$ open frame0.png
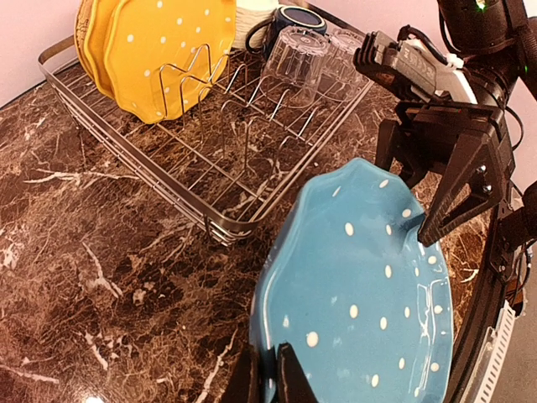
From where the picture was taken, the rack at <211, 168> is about 34 centimeters away.
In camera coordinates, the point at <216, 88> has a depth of 40 centimeters.
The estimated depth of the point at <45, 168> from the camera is 28 centimeters.
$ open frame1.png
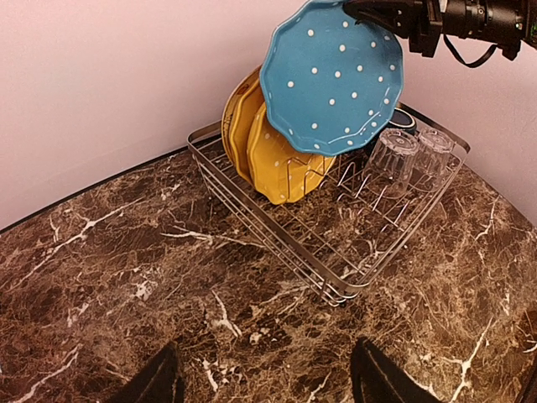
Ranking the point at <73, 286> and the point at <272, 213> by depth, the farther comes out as the point at <272, 213>.
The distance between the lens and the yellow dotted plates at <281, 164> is 40 centimeters.
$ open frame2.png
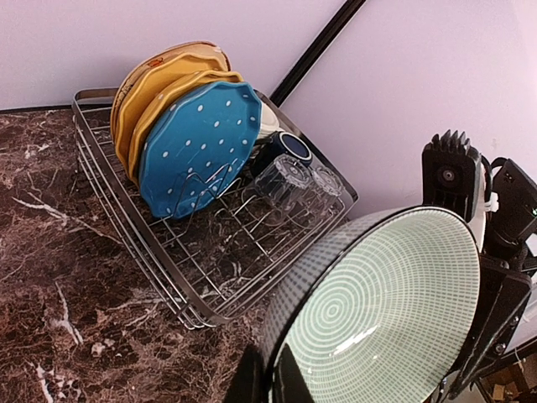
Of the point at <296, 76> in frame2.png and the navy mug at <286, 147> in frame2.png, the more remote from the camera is the point at <296, 76> in frame2.png.
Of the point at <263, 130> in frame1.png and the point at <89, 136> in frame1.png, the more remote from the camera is the point at <89, 136> in frame1.png.
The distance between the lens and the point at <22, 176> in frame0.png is 27 centimeters.
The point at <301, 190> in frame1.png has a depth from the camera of 44 centimeters.
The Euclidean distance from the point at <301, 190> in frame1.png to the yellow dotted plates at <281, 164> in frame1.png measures 7 centimeters.
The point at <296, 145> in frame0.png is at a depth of 38 centimeters.
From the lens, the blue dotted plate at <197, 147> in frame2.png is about 34 centimeters away.
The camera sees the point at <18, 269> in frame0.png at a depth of 22 centimeters.
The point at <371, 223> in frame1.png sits 44 centimeters from the camera.
